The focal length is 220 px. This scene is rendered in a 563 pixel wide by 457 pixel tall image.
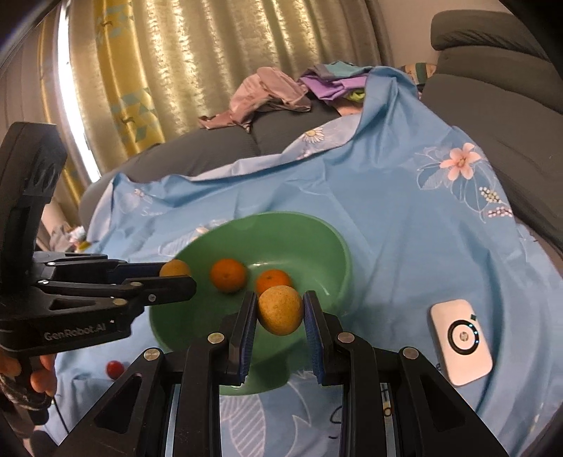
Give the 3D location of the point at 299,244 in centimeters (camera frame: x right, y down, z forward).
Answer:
(2.4, 0.4, 26.6)

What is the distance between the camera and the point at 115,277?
4.87 inches

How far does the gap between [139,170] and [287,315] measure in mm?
712

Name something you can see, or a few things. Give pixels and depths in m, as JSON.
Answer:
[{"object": "green bowl", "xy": [316, 232], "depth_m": 0.238}]

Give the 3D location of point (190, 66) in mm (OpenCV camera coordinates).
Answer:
(-437, -853, 731)

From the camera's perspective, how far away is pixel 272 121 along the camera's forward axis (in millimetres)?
583

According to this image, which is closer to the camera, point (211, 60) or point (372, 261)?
point (372, 261)

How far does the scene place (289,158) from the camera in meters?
0.560

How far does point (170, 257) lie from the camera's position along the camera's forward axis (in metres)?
0.369

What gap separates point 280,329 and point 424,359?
0.069m

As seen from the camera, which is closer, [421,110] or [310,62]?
[421,110]

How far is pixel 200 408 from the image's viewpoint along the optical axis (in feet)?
0.146

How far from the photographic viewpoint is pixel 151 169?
0.575 meters

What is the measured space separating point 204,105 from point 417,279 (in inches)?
43.90

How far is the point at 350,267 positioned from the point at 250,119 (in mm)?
602

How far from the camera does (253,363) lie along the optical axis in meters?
0.118

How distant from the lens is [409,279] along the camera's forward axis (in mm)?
232

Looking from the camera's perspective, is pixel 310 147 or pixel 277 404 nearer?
pixel 277 404
